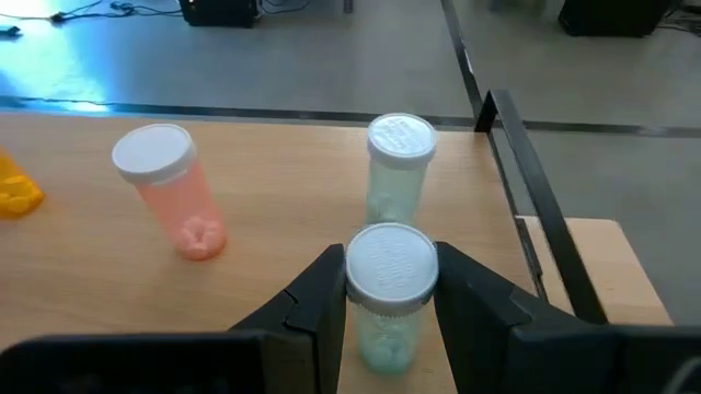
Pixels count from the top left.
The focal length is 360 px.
The longest visible dimension of the pink bottle at column 154, row 152 is 6.3cm.
To fit around the pink bottle at column 154, row 152, the fingers should spread 2.4cm.
The estimated depth of the white cap at column 390, row 252 from the camera is 10.1cm.
In this image, the depth of the pink bottle at column 154, row 152 is roughly 12.2cm.
